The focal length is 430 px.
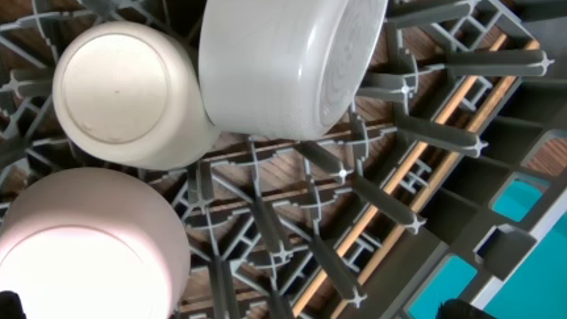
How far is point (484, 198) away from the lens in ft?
0.95

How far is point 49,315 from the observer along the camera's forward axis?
0.20 m

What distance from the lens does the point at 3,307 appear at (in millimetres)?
80

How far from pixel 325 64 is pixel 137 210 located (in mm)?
124

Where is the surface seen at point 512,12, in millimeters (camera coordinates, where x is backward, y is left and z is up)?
(-307, -152, 99)

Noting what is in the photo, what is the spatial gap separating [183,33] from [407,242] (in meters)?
0.21

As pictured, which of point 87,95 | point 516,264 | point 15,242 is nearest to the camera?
point 87,95

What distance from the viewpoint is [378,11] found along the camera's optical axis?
207mm

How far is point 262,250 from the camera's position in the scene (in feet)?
1.01

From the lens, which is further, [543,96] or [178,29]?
[543,96]

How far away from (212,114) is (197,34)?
9.8 cm

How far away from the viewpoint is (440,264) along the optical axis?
28.6 cm

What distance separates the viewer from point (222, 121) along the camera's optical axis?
7.89 inches

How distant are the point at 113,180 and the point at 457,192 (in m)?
0.23

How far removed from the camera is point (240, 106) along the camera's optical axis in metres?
0.19

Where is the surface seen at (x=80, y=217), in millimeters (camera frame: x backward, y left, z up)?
(-200, 100, -28)

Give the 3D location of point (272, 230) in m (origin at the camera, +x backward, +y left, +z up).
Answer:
(-0.261, 0.007, -0.043)

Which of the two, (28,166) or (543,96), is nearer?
(28,166)

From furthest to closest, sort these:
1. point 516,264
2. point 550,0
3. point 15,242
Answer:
1. point 550,0
2. point 516,264
3. point 15,242

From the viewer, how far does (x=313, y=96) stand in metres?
0.18

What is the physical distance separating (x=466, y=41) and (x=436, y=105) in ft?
0.16

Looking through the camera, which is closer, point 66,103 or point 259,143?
point 66,103

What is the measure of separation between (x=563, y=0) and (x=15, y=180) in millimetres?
363
